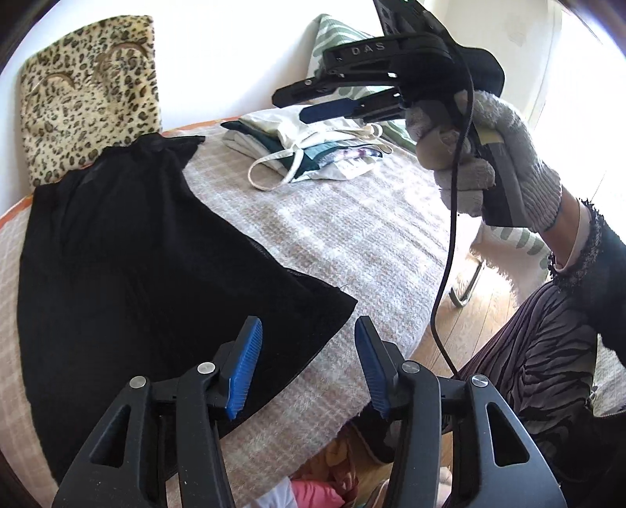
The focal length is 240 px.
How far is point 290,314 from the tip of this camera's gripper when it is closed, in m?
0.072

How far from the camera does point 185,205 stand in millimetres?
254

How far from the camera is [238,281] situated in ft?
0.685

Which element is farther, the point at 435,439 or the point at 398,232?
the point at 398,232

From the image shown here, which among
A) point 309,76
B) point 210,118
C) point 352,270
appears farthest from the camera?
point 309,76

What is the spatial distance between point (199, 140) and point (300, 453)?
496 millimetres

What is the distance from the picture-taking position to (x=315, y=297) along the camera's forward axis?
0.698 feet

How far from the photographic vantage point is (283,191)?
1.053ft

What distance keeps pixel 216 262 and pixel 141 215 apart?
125 millimetres

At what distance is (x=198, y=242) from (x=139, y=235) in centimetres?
7.5

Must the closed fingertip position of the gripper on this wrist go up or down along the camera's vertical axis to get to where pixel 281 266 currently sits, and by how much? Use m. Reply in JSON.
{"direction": "up", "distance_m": 0.028}

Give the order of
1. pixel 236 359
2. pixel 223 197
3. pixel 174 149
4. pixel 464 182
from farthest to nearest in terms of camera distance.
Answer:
pixel 174 149 > pixel 223 197 > pixel 464 182 > pixel 236 359

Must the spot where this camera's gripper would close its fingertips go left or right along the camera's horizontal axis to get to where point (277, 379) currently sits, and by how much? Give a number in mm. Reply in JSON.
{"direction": "left", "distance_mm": 23}

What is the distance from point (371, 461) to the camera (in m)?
0.380

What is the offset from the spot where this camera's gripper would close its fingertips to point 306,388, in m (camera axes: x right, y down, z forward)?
(-0.002, 0.062, 0.033)

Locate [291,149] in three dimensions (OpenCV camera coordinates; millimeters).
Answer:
(-26, -161, 324)

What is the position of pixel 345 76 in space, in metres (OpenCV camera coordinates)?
(0.026, -0.132, 0.135)

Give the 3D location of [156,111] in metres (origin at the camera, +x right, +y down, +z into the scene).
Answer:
(-0.347, -0.339, 0.390)

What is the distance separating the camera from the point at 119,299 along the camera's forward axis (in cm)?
16.4

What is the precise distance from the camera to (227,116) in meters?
0.629

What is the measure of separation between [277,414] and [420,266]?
0.754 feet

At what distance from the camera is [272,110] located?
0.409 metres

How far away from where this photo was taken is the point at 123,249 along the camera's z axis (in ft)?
0.650

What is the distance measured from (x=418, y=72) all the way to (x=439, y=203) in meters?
0.347

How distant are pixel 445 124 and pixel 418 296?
0.582ft

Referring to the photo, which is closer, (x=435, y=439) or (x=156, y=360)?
(x=435, y=439)
